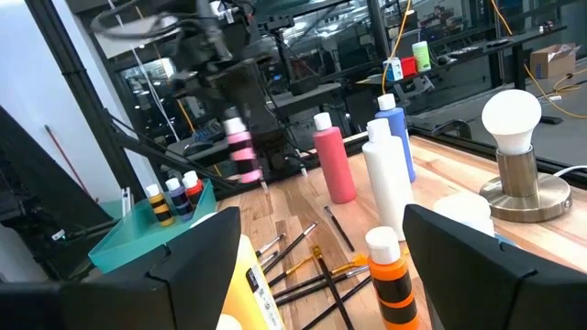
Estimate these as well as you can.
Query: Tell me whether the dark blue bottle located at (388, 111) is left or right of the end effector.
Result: right
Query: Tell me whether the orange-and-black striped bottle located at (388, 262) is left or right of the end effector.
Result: right
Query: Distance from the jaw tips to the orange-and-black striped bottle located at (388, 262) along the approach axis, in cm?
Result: 10.9
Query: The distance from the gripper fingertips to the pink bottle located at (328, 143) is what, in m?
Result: 0.412
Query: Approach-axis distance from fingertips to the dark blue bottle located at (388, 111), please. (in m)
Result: 0.422
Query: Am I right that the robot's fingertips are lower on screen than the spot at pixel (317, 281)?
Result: no
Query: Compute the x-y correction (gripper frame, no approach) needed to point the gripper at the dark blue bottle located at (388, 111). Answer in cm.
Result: right by 14.2, down by 3.7
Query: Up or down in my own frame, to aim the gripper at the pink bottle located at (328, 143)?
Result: down
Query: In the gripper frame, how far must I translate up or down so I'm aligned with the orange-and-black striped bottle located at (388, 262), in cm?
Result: down by 10.8
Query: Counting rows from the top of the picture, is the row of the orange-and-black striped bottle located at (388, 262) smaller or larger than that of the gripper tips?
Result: larger
